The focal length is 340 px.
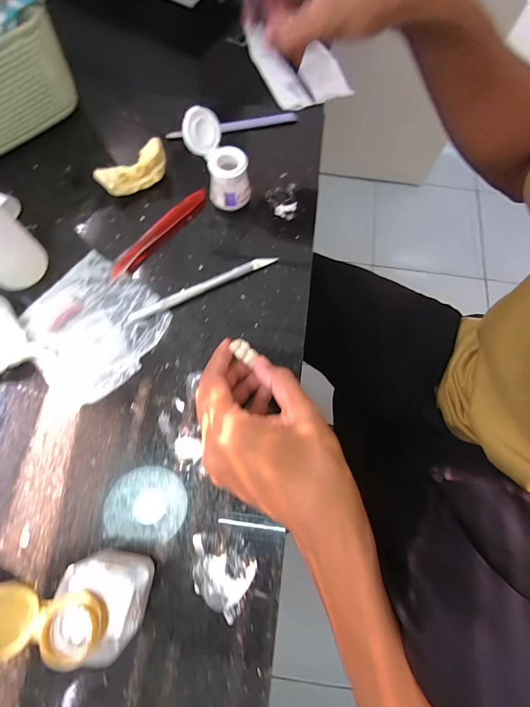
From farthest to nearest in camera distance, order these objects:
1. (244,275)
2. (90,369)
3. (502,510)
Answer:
(244,275) > (90,369) > (502,510)

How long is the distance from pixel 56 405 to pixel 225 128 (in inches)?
12.68

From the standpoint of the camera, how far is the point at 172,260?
311 mm

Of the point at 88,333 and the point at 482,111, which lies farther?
the point at 482,111

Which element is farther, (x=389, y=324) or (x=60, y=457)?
(x=389, y=324)

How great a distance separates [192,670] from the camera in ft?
0.704

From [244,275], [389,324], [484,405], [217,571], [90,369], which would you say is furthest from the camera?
[389,324]

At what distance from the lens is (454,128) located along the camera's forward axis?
0.327 m

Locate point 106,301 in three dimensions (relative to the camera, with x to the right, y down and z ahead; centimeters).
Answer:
(-13.8, -4.5, 29.5)

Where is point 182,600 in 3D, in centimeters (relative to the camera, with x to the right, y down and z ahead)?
(-5.6, 16.6, 22.7)

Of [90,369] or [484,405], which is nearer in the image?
[90,369]

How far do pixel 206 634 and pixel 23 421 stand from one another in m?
0.202

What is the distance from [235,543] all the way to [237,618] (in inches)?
1.75

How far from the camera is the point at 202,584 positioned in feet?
0.756

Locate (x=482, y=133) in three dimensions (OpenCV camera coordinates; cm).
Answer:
(21.3, -21.6, 33.0)

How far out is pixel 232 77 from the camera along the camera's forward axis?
453 millimetres

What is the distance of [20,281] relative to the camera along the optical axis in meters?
0.287

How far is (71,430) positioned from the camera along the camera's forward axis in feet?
0.853

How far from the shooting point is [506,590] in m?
0.165

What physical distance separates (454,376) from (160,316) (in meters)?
0.377

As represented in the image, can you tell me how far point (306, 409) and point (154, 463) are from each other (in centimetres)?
12.5

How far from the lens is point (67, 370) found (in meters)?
0.273

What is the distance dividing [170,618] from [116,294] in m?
0.250
